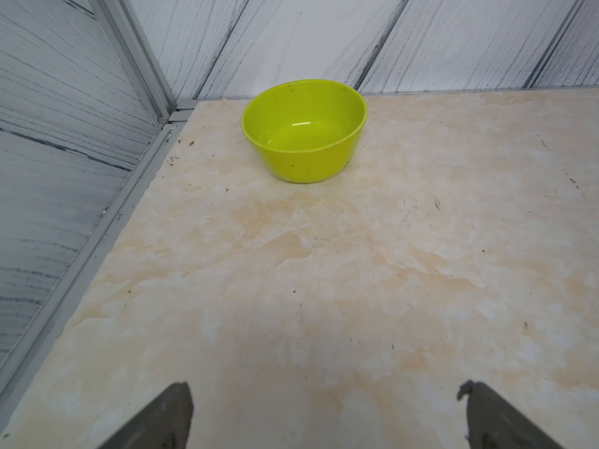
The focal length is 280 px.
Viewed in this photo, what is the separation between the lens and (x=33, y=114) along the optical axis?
0.289 m

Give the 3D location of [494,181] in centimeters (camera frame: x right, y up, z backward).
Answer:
(18.1, 3.7, -25.0)

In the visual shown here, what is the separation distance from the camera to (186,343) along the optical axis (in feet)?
0.638

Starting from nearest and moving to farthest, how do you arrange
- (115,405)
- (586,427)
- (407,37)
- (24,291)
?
(586,427)
(115,405)
(24,291)
(407,37)

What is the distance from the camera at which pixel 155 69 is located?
1.205 ft

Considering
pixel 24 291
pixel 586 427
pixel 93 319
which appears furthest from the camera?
pixel 24 291

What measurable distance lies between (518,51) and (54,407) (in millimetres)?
518

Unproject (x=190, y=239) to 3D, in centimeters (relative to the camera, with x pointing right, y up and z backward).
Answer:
(-9.3, -1.3, -25.0)

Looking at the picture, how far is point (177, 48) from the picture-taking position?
0.356 meters

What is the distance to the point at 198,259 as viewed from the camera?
0.775ft

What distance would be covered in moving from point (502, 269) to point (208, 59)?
1.241ft

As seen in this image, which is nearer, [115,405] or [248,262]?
[115,405]

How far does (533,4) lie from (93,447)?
51.5 centimetres

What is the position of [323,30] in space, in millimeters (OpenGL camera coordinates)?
(29, 206, -325)

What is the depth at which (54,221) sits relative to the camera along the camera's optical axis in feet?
0.975

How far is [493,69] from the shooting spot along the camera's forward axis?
32.9 cm

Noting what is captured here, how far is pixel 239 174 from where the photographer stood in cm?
29.6

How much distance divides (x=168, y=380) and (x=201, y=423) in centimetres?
3.5

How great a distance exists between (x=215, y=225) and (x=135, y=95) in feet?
0.777

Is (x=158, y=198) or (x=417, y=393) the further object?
(x=158, y=198)

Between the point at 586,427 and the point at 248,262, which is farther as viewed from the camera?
the point at 248,262

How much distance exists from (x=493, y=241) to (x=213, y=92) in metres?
0.363

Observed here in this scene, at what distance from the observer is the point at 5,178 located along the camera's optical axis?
266 millimetres
